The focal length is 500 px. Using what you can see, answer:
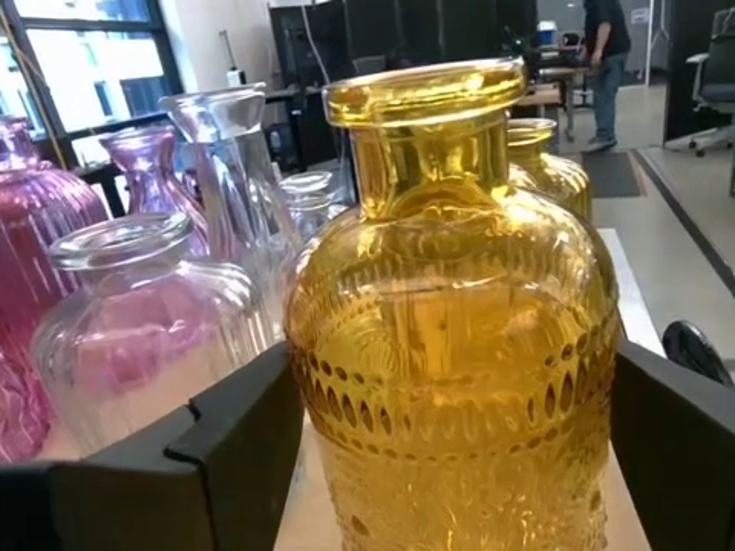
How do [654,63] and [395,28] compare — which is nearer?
[395,28]

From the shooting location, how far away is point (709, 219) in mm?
2816

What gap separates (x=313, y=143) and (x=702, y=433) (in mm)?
3924

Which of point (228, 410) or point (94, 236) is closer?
point (228, 410)

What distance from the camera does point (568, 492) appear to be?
0.082m

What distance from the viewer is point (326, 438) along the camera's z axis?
8.4 cm

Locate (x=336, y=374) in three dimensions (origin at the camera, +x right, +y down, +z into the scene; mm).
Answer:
(-5, 15, 74)

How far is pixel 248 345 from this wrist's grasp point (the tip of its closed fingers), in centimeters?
6.1

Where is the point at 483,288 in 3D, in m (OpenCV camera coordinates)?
(0.017, 0.002, 0.070)

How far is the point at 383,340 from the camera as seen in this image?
0.071 metres

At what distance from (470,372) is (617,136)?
18.299ft

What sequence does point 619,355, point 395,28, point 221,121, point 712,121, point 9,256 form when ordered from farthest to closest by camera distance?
point 712,121, point 395,28, point 9,256, point 221,121, point 619,355

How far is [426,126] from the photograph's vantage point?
2.77 inches

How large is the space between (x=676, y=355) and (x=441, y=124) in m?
0.418

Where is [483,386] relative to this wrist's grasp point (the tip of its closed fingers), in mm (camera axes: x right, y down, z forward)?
(-2, -3, -38)

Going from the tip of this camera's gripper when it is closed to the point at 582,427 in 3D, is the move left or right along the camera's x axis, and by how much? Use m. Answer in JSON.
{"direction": "right", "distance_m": 0.017}

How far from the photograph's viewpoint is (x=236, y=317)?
0.452ft

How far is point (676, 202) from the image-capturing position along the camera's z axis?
10.323 ft

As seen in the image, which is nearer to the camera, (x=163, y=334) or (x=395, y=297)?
(x=395, y=297)

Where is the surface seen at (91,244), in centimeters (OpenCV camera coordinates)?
(-7.3, -0.8, 13.6)

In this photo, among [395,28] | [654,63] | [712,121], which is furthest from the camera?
[654,63]

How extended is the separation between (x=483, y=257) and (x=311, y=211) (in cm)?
17.4

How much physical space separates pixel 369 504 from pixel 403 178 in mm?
54

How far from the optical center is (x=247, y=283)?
149mm

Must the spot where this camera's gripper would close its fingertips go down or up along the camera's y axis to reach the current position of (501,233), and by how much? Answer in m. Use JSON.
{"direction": "up", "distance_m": 0.025}

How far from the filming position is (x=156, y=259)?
128 millimetres

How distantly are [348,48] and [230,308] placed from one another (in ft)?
12.225
